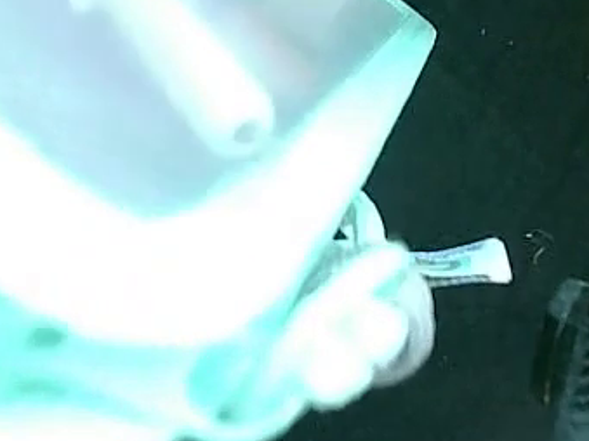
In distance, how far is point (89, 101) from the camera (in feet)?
0.704

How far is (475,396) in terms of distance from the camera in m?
0.259

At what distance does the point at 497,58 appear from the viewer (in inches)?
10.24

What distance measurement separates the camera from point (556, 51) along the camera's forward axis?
10.17 inches

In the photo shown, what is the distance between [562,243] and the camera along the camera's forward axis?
257 mm

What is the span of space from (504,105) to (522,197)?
0.031 metres

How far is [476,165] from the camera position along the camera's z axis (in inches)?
10.22

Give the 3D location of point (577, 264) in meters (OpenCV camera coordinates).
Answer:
(0.091, 0.014, 0.256)

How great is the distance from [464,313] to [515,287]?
0.018 meters

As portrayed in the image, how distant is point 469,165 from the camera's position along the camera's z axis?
0.260 m

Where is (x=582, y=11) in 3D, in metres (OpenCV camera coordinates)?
(0.095, -0.069, 0.258)

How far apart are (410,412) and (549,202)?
82mm

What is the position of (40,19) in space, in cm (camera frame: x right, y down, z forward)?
(-7.1, -5.6, 21.7)

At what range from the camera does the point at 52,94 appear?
0.215 meters

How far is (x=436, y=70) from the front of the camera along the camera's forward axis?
0.262 metres
